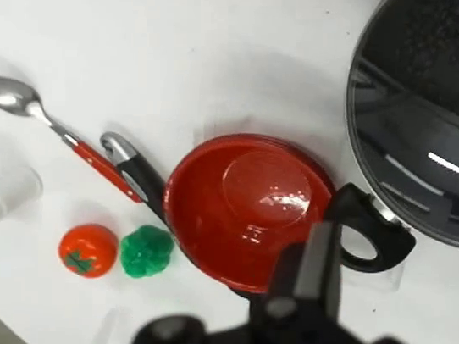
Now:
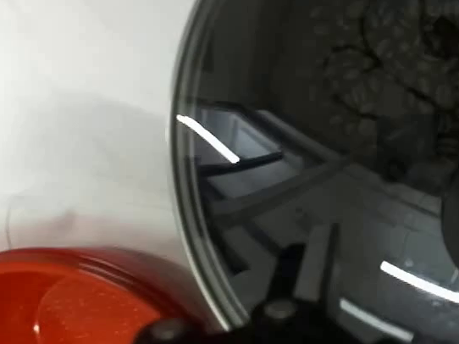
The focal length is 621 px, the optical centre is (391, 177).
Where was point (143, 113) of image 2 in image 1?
[296, 60]
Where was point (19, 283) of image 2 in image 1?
[222, 155]
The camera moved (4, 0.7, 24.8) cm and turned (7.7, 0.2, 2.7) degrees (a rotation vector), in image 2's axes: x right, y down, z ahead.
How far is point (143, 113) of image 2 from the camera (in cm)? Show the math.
Same point in image 1: (296, 60)
Lens distortion: small
Corrected for the turn = (296, 60) rotated by (-7.7, -0.2, -2.7) degrees = (292, 149)
Shift in x = 292 − 143 = 149 px
Pixels from centre = 292 − 391 = -99 px
Depth = (focal length × move right − pixels from centre × move ahead) ÷ shift = (621 × 4 − (-99) × 24.8) ÷ 149 = (2484 − (-2455.2)) ÷ 149 = 4939.2 ÷ 149 = 33.1 cm
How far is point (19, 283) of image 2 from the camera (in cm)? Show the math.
Same point in image 1: (222, 155)
Lens distortion: small
Corrected for the turn = (222, 155) rotated by (-7.7, -0.2, -2.7) degrees = (220, 247)
Shift in x = 220 − 19 = 201 px
Pixels from centre = 220 − 391 = -171 px
Depth = (focal length × move right − pixels from centre × move ahead) ÷ shift = (621 × 4 − (-171) × 24.8) ÷ 201 = (2484 − (-4240.8)) ÷ 201 = 6724.8 ÷ 201 = 33.5 cm
